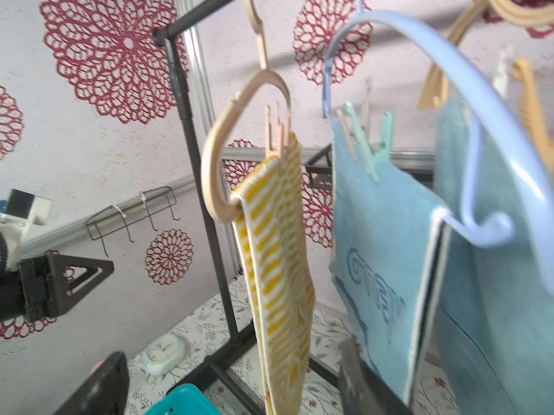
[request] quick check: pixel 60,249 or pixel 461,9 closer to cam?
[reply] Pixel 461,9, I think.
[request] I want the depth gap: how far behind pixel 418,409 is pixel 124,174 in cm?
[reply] The gap is 14.0 cm.
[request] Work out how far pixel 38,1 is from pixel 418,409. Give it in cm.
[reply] Around 107.9 cm, point to point.
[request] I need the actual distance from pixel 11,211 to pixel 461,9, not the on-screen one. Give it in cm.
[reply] I'd say 65.1 cm.
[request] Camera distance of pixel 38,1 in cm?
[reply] 52.9 cm or so.
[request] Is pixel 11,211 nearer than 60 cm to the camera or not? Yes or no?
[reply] yes
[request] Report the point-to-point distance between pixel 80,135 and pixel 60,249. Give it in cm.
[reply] Straight line: 26.3 cm.
